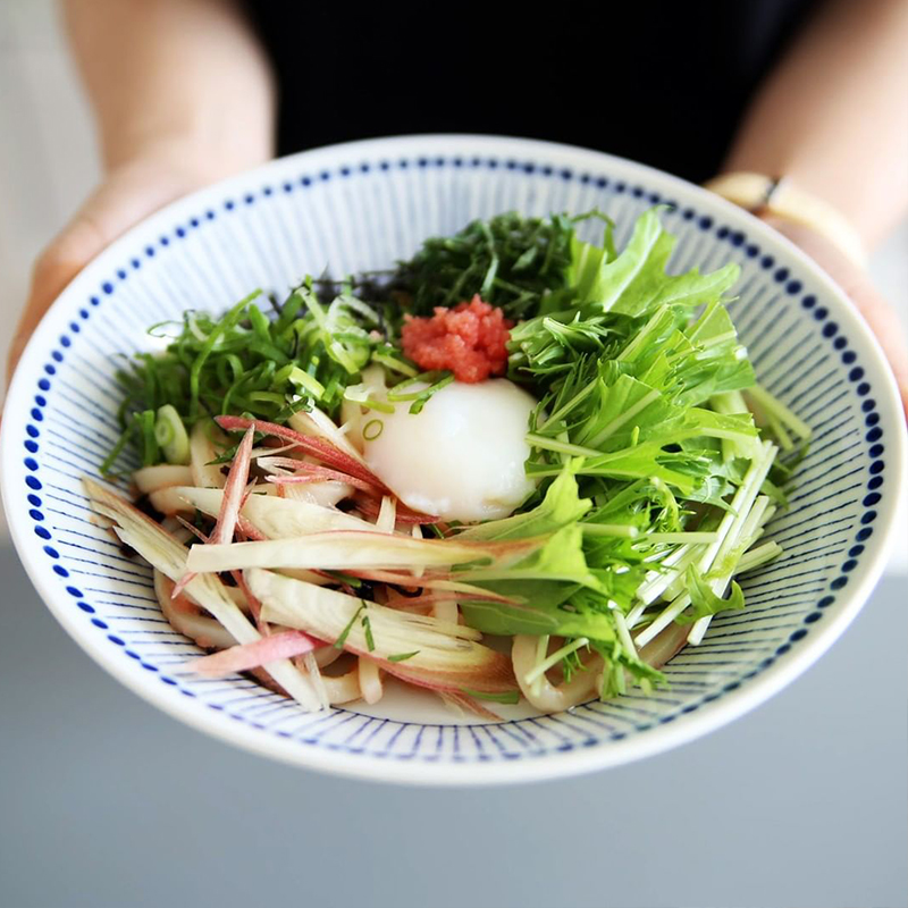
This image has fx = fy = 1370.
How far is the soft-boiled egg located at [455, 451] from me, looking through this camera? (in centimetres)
The depth is 35.7 cm.
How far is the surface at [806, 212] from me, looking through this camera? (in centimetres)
The depth is 42.8 cm.
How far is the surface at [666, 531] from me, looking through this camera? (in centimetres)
The depth is 34.6 cm.
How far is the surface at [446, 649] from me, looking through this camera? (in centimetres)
The depth is 33.6 cm.
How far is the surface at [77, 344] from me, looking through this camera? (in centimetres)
The depth is 38.3 cm.
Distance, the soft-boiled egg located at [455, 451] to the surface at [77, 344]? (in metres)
roughly 0.113 m
